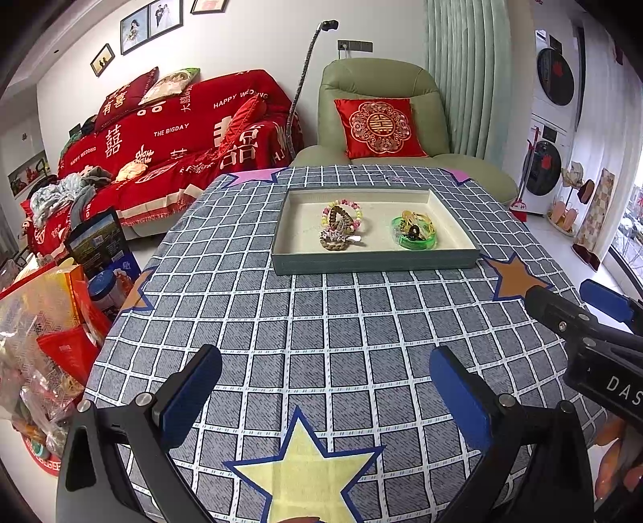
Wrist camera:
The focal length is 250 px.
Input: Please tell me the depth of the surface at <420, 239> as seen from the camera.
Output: approximately 34.6 cm
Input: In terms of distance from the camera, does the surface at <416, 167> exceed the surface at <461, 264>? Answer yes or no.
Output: yes
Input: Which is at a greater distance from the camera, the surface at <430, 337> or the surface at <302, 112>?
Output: the surface at <302, 112>
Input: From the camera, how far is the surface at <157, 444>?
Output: approximately 4.4 cm
